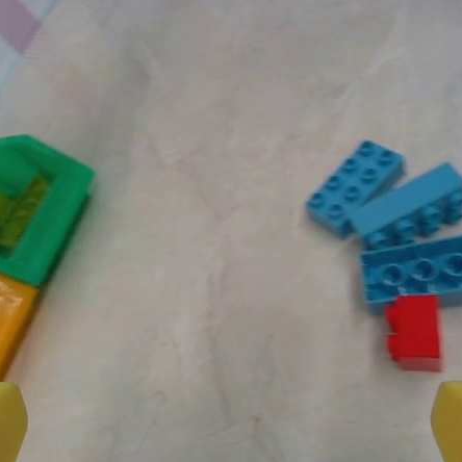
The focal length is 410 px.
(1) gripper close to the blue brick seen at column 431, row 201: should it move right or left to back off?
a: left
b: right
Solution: a
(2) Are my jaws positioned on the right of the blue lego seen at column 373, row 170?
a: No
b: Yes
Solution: a
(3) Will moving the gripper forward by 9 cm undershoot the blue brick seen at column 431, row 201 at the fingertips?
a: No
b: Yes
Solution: b
